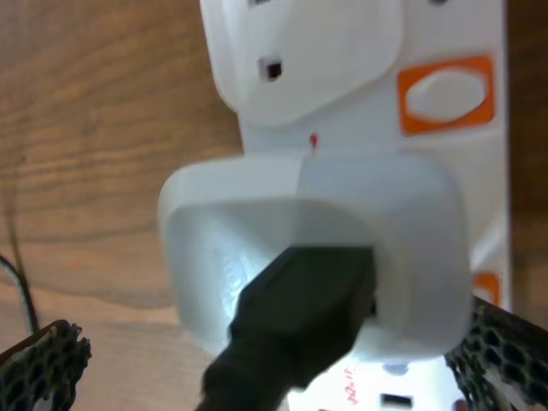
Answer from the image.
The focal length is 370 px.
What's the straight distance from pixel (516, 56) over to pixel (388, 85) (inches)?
1.6 inches.
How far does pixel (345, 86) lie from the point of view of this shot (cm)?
9.1 centimeters.
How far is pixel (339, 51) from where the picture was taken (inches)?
3.5 inches.
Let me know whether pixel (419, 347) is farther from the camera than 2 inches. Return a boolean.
True
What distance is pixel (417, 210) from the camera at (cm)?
6.8 centimeters.
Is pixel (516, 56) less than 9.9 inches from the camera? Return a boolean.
True
